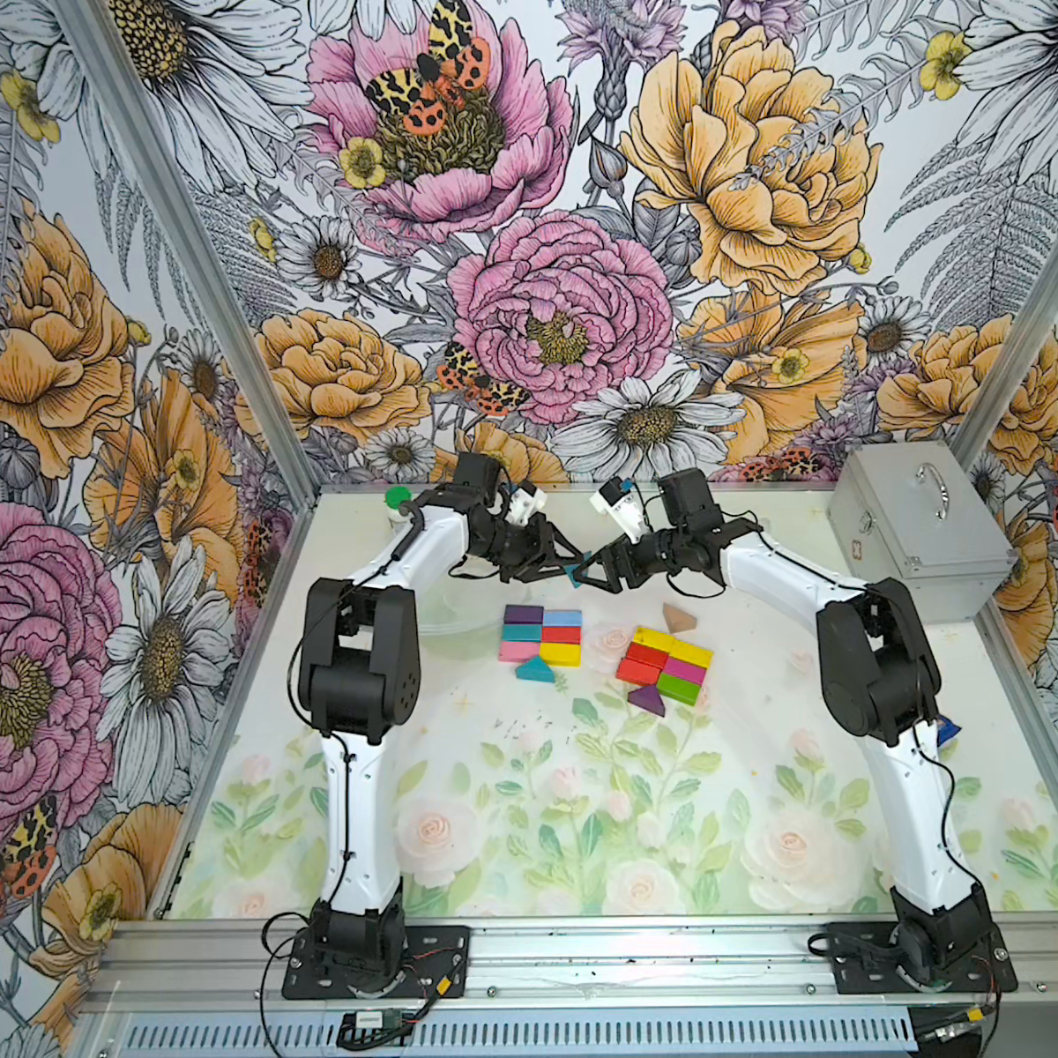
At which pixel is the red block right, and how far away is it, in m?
(654, 658), 0.998 m
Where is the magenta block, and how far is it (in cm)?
(673, 666), 99.0 cm
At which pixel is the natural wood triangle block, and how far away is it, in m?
(678, 620), 1.040 m
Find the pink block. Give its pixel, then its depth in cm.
(512, 653), 100.7 cm
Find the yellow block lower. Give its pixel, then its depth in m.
(559, 654), 0.999 m
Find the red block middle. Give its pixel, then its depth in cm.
(628, 669), 98.9 cm
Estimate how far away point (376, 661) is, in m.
0.586
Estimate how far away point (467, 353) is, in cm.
106.1
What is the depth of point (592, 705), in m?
0.965
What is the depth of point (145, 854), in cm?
83.4
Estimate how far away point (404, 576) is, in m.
0.633
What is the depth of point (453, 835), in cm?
85.0
